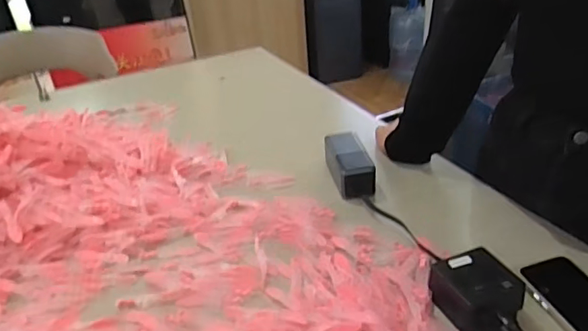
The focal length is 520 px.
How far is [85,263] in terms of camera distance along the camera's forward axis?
2.236 ft

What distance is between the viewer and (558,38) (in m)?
0.61

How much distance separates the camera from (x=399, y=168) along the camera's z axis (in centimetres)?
83.3

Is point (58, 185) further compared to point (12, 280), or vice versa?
point (58, 185)

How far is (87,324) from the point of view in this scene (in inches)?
23.02

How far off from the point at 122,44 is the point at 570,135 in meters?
2.00

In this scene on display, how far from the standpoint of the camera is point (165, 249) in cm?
70.2

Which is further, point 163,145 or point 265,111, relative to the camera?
point 265,111

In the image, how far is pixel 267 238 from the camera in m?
0.69

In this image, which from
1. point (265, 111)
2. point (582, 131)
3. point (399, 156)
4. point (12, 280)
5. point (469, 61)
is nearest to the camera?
point (582, 131)

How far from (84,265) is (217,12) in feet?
7.51

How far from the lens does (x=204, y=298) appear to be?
614 mm

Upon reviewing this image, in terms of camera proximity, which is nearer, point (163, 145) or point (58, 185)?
point (58, 185)

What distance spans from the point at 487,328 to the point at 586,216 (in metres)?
0.19

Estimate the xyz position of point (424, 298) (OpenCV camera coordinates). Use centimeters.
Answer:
(14.2, 14.5, 55.1)

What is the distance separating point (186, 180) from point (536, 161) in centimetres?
51.2

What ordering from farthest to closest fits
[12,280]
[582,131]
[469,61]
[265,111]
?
[265,111], [469,61], [12,280], [582,131]

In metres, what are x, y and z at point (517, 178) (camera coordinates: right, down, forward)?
(0.297, 0.017, 0.678)

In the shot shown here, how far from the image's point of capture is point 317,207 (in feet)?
2.45

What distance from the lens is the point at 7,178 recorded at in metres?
0.76

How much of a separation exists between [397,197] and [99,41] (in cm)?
122.1

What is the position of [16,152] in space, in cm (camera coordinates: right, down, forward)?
(-40.4, -1.8, 78.9)

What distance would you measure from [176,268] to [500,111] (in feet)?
1.60
